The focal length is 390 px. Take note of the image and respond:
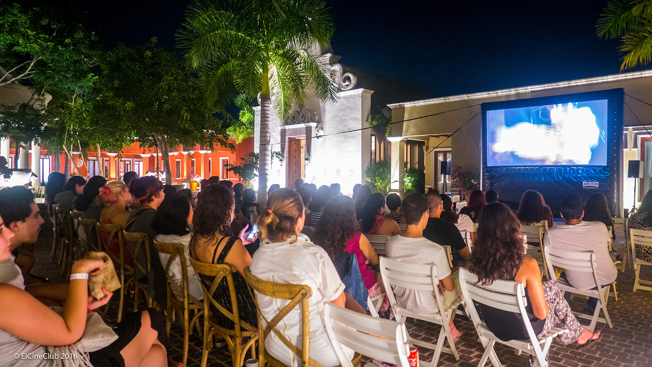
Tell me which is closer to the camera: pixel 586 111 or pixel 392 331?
pixel 392 331

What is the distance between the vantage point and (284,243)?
2189mm

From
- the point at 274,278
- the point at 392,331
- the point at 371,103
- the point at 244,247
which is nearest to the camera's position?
the point at 392,331

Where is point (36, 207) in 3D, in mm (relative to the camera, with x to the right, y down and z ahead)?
(-1911, 157, 2543)

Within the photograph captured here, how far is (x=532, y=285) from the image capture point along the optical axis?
8.86 ft

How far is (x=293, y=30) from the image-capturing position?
28.8 ft

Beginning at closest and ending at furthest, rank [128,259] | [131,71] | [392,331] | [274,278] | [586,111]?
[392,331], [274,278], [128,259], [586,111], [131,71]

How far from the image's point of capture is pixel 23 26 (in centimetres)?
1338

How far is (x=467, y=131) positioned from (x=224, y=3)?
361 inches

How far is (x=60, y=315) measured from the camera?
1.69 meters

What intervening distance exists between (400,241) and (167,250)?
1865 millimetres

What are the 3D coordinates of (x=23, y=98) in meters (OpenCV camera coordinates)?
(-11.62, -3.27, 14.80)

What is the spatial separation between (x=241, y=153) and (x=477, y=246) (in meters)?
25.1

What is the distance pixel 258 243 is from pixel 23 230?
2094 mm

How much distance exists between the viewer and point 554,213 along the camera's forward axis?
11656mm

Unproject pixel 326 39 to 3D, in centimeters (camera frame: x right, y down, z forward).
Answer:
(0, -351, 939)

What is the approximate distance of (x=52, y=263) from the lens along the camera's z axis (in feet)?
22.4

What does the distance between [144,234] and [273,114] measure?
17573 millimetres

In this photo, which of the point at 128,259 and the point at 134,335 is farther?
the point at 128,259

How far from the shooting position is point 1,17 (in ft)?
41.8

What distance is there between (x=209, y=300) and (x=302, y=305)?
1.25m

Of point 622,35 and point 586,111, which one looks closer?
point 622,35

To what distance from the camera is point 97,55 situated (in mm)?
15859
